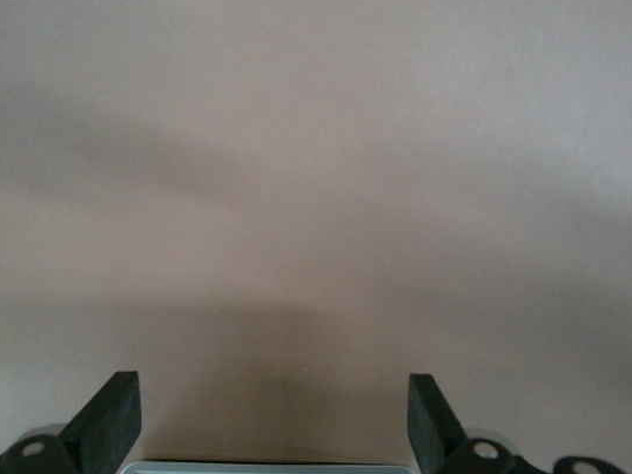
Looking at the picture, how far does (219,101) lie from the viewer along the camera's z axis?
0.32 meters

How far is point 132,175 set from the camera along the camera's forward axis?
0.34 metres

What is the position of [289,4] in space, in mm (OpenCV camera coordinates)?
(-18, -154, 296)

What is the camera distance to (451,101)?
0.32m

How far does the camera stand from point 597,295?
38.8 centimetres

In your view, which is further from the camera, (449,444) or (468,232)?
(468,232)

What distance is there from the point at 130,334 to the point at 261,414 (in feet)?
0.47

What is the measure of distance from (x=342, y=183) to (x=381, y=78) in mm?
80

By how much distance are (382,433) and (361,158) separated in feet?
0.89

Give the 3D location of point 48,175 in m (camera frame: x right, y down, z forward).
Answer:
(-0.203, -0.047, 0.336)

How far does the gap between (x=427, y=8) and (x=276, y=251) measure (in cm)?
20.5

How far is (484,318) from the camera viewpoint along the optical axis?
394mm

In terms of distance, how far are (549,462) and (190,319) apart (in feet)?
1.25

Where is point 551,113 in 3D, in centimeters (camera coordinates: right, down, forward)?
(16.9, -8.9, 32.8)

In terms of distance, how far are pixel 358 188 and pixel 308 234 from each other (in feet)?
0.18

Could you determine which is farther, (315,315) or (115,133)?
(315,315)

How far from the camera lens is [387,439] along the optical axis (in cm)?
44.5

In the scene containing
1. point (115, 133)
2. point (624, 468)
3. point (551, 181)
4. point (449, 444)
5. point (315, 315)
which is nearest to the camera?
point (449, 444)

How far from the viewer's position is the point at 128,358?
1.315 ft

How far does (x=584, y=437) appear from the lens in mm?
450

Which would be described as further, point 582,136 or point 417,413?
point 582,136

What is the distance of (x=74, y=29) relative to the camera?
0.977 feet

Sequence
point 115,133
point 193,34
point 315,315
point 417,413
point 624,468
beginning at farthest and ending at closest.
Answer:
point 624,468, point 315,315, point 115,133, point 193,34, point 417,413
